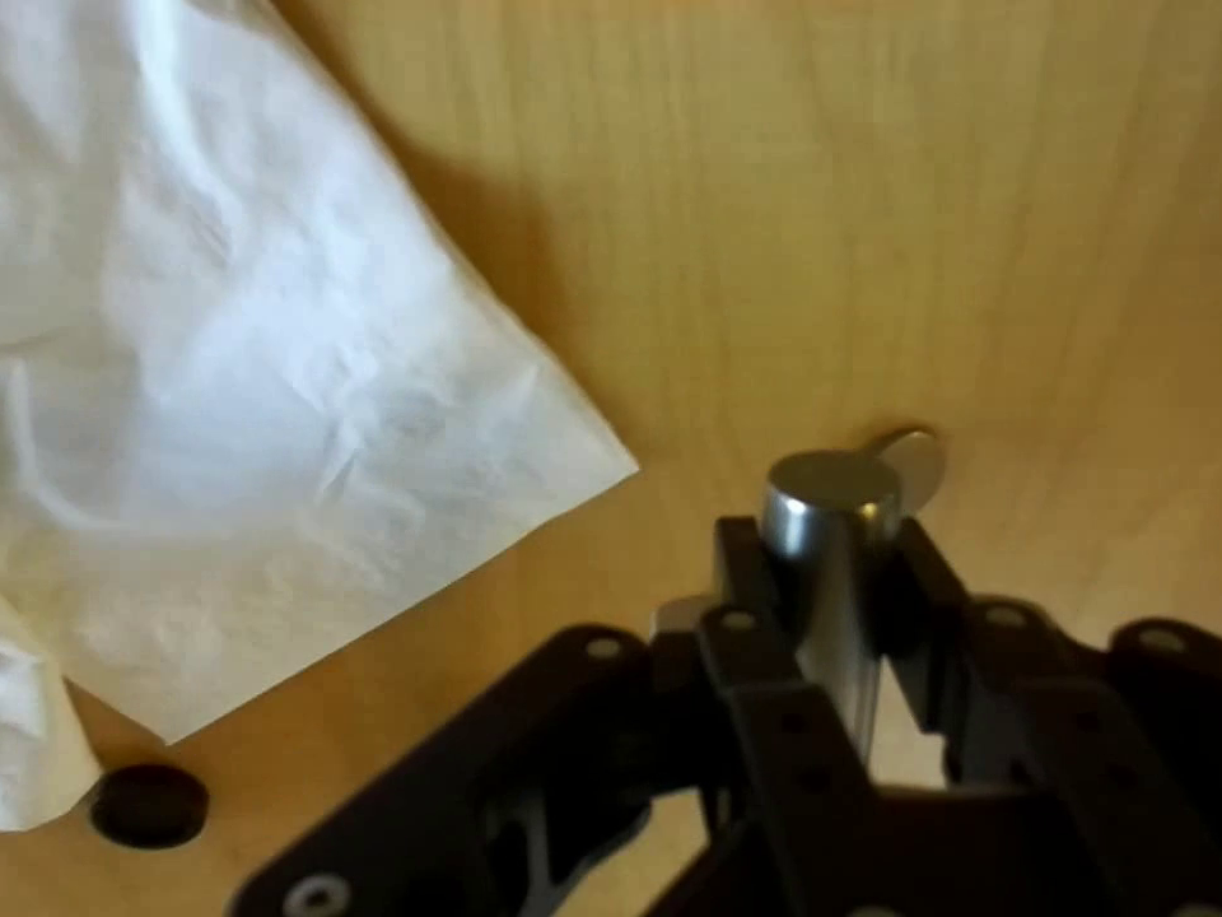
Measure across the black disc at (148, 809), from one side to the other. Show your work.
True span ≈ 2.7 cm
Opposite edges: (148, 763), (148, 850)
Span in the image = 850 - 763 = 87 px
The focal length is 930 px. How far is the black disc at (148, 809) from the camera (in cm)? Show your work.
Distance from the camera = focal length * true span / span in the image = 930 * 2.7 / 87 = 28.9 cm
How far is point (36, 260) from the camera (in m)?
0.177
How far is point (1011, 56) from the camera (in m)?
0.192
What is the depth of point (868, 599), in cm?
15.2
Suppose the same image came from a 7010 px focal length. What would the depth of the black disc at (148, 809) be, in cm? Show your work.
Distance from the camera = focal length * true span / span in the image = 7010 * 2.7 / 87 = 217.6 cm
